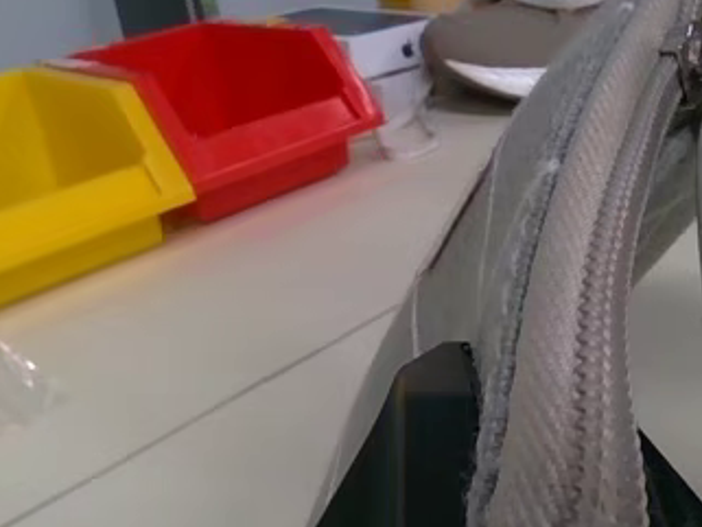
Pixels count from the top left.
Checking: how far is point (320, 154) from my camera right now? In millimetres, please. 484
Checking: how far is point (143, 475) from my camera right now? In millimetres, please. 270
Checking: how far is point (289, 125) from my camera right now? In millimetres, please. 461
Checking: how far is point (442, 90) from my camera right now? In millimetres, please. 594
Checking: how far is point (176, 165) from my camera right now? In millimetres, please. 425
